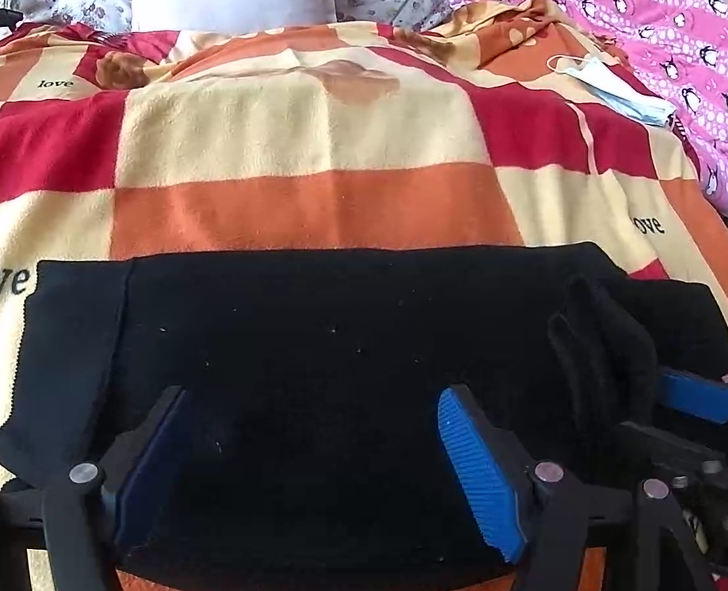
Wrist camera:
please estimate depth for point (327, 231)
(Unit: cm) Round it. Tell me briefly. Roughly 22 cm.
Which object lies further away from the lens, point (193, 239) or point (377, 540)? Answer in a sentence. Point (193, 239) is deeper.
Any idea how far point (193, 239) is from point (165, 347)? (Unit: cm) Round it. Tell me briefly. 8 cm or so.
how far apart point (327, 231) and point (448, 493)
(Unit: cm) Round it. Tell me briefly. Best guess: 15 cm.
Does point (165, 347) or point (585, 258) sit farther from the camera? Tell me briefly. Point (585, 258).
